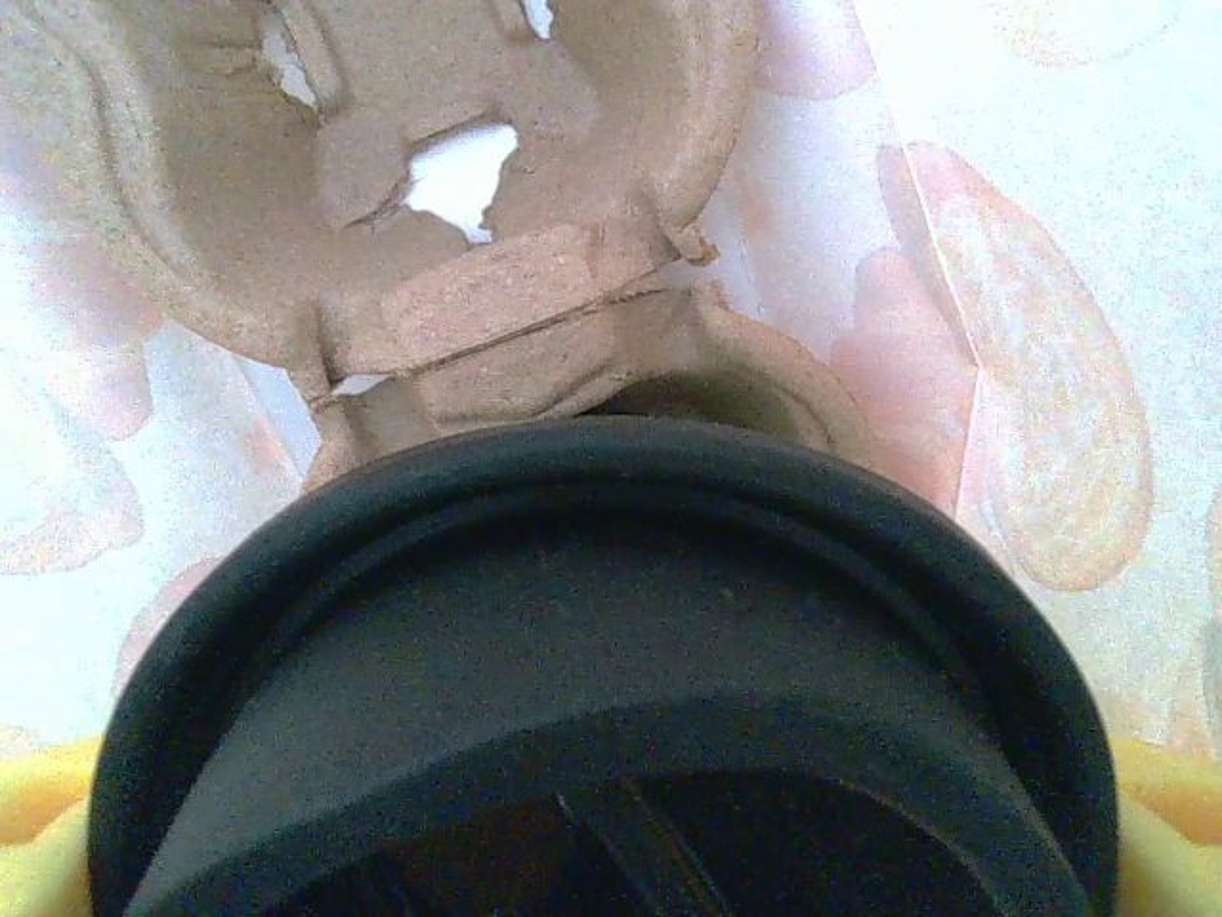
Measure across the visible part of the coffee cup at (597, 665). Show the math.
True size: about 8.2 cm
Edges: (138, 665), (1074, 665)
Size in pixels = 1074 - 138 = 936 px
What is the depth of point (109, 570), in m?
0.159
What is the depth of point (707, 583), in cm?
6.1
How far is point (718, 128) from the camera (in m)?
0.117
